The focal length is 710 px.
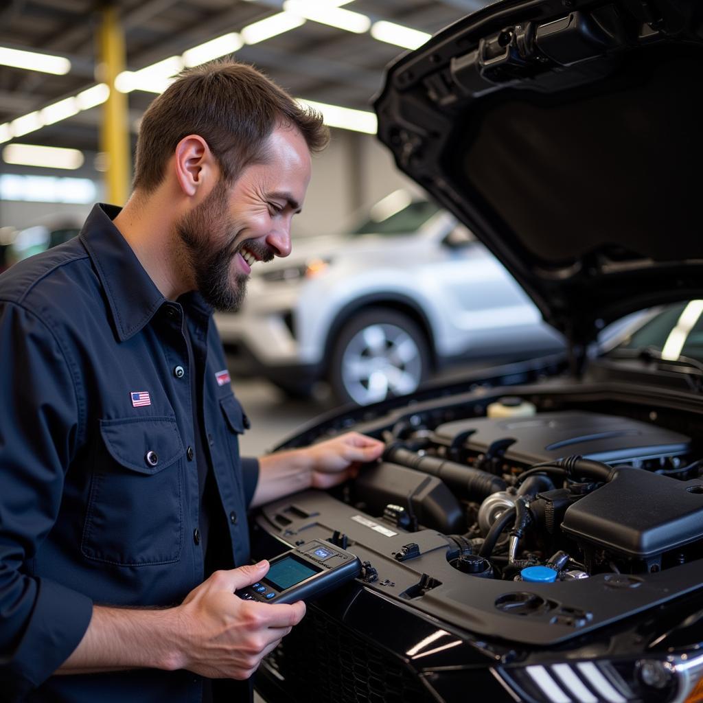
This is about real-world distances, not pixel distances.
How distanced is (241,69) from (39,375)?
744 millimetres

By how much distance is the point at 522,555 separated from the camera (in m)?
1.29

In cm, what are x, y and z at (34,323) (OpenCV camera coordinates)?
(-49, -4, 108)

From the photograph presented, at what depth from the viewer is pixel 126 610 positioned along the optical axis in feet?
3.53

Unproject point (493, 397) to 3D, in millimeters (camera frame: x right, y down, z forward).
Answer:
(423, 136, 2109)

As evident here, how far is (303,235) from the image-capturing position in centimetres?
622

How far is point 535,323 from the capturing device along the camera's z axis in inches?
194

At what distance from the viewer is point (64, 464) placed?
3.62 ft

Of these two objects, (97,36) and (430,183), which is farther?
(97,36)

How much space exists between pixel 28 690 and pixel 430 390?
148 centimetres

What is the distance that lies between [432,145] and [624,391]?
2.75 ft

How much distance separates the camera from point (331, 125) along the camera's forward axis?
12.6m

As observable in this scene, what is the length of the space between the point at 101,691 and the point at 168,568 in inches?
8.1

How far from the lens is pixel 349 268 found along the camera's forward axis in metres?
4.56

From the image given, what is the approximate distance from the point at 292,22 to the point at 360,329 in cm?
456

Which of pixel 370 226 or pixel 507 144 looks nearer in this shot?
pixel 507 144

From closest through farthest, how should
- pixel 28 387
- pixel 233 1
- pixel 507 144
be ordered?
1. pixel 28 387
2. pixel 507 144
3. pixel 233 1

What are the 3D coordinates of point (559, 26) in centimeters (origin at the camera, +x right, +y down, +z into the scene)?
(38, -59, 128)

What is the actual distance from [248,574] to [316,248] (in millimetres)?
3751

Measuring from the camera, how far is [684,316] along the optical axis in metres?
2.15

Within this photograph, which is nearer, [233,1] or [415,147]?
[415,147]

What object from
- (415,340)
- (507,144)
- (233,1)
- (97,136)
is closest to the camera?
(507,144)

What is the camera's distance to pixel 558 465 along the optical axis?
1.42 m
